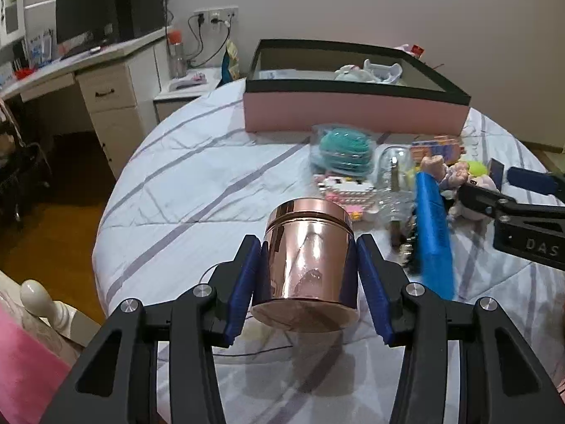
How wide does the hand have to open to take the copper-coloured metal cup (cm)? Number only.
4.0
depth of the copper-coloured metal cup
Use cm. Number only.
8.6
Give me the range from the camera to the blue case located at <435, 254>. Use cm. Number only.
13.0
